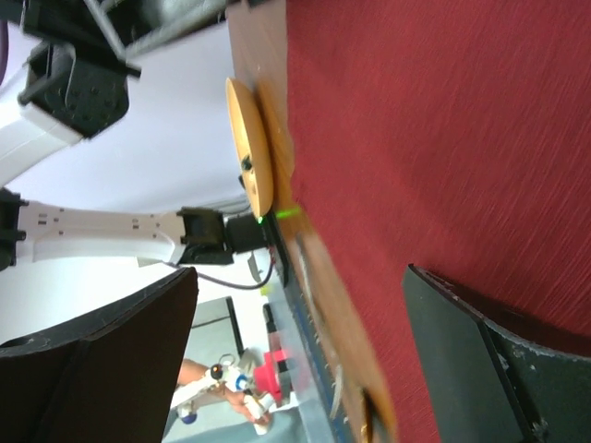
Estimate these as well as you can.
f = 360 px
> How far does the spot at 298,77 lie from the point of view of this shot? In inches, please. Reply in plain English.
Roughly 9.9 inches from the viewpoint.
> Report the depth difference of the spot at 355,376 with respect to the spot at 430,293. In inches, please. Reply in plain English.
By about 7.6 inches.
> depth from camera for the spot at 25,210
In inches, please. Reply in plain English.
It's about 16.7 inches away.
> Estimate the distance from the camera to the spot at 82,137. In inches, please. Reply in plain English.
It's roughly 12.6 inches from the lens.
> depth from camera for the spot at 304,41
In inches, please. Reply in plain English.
It's roughly 8.7 inches from the lens.
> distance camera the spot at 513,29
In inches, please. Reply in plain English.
Its depth is about 3.2 inches.
